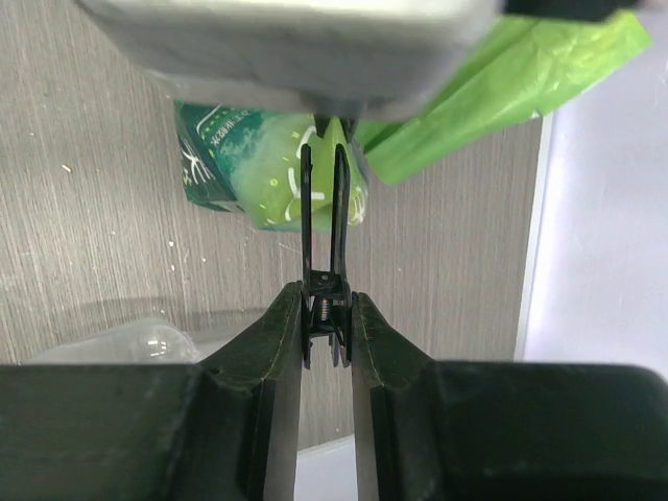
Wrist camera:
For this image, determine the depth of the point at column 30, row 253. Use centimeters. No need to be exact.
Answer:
31 cm
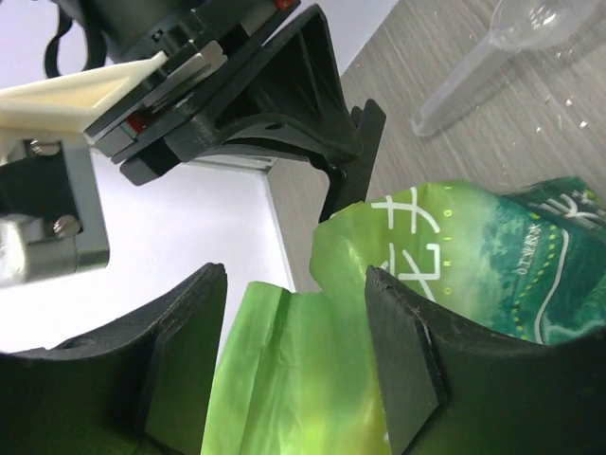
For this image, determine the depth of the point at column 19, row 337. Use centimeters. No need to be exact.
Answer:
42 cm
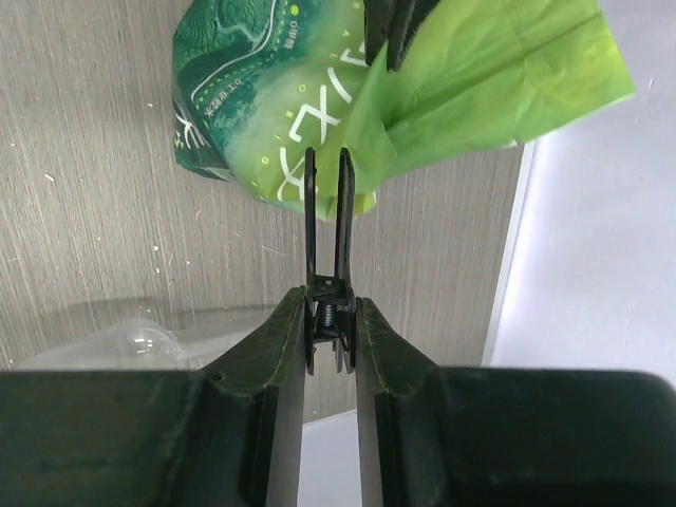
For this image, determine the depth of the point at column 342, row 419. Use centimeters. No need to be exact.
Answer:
54 cm
